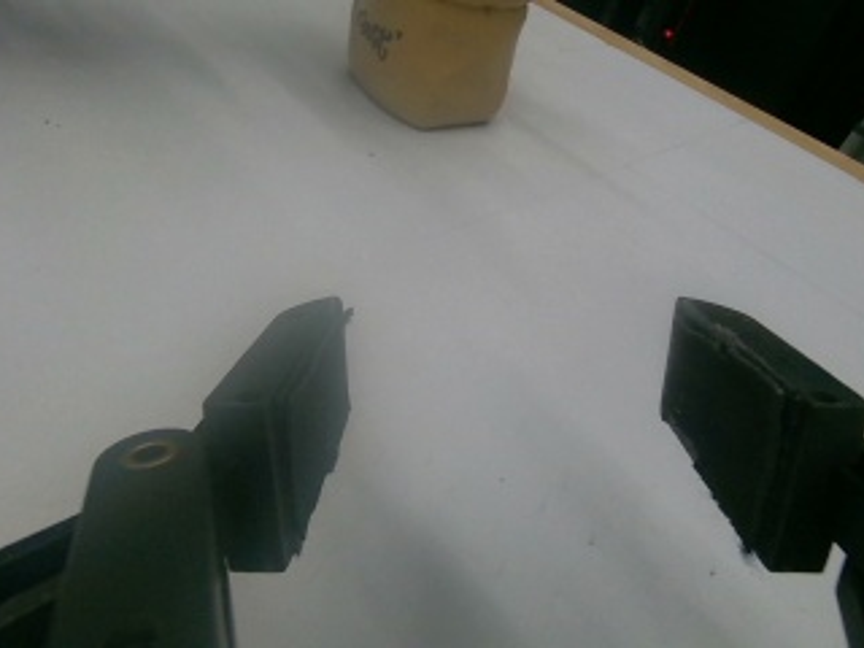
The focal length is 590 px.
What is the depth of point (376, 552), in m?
0.13
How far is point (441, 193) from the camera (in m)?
0.24
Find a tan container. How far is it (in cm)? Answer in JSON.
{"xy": [430, 47], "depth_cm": 25.1}
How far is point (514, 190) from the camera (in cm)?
25.7
